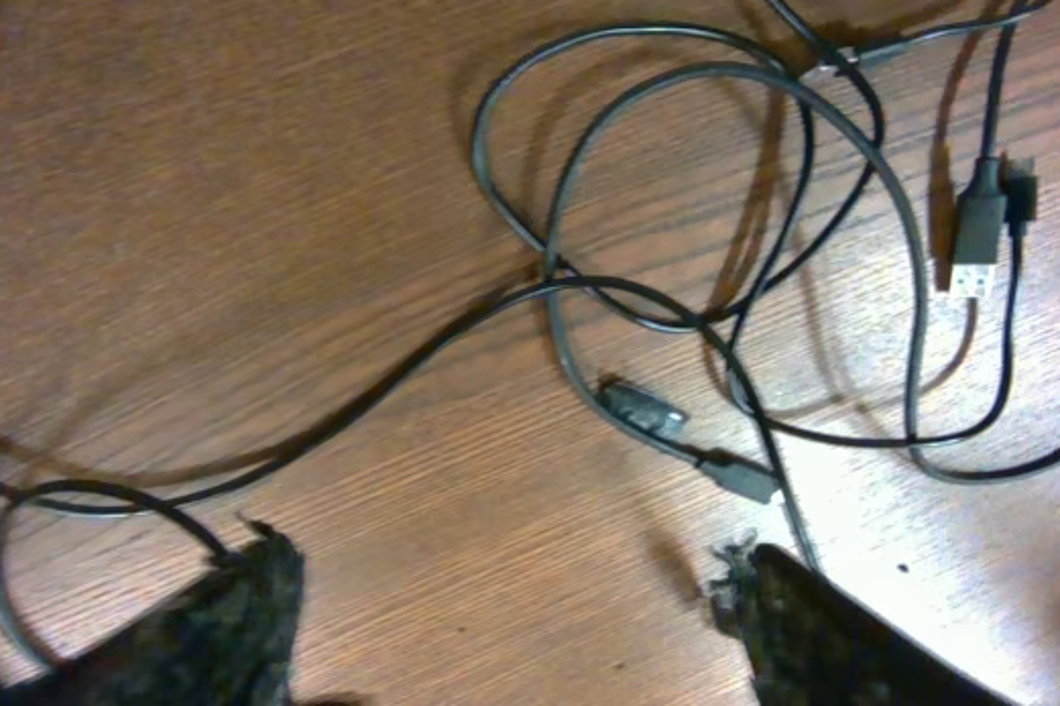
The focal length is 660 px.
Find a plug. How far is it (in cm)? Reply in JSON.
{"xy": [983, 200], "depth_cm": 22.6}
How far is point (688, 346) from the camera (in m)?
0.227
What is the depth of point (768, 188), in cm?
21.8
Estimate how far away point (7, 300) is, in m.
0.178
